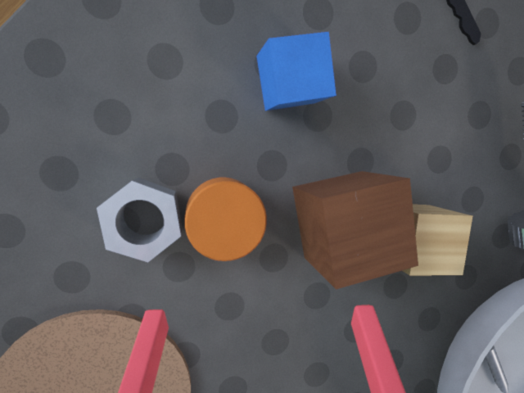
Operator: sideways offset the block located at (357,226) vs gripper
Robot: 4.2cm right
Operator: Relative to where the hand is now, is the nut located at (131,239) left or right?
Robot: left
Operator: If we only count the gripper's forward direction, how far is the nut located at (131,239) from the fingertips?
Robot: 4.0cm
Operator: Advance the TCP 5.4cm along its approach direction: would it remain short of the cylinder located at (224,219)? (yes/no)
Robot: no
